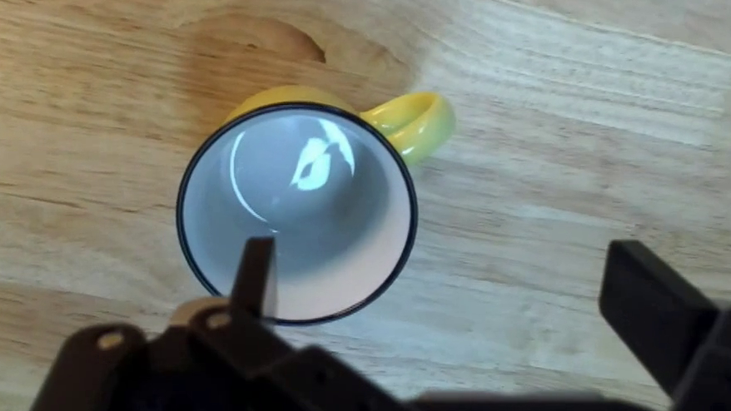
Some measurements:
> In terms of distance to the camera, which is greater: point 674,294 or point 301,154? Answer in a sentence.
Point 301,154 is further away.
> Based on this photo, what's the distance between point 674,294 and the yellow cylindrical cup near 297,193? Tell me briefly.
roughly 21.0 cm
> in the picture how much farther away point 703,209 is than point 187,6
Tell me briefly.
7.3 cm farther.
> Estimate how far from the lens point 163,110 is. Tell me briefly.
30.5 cm or so.
